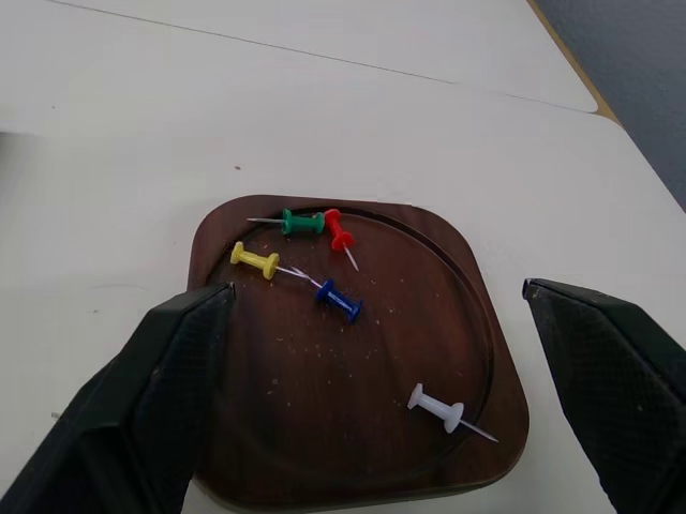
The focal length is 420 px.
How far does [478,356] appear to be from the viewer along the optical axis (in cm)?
14.1

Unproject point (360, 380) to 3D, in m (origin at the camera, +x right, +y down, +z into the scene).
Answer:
(0.007, 0.037, 0.126)

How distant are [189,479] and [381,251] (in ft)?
0.340

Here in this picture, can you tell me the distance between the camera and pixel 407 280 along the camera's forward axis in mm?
154

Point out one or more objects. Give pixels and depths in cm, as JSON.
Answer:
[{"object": "dark reddish-brown tray", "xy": [323, 438], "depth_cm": 11.3}]

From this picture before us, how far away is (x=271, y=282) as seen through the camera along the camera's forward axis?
0.455 feet

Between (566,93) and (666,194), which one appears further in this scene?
(566,93)

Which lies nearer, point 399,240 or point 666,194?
point 399,240

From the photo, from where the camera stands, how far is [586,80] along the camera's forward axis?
1.088 ft

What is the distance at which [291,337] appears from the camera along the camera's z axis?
129mm

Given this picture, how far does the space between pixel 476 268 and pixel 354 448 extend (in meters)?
0.086

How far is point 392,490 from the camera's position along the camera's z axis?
0.109m

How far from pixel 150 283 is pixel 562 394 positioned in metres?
0.116

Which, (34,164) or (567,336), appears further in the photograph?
(34,164)

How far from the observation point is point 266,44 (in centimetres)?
23.0

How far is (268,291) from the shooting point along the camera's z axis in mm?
136

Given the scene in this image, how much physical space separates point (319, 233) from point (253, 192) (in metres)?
0.032

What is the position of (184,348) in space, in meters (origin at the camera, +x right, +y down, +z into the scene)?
(-0.026, 0.016, 0.072)
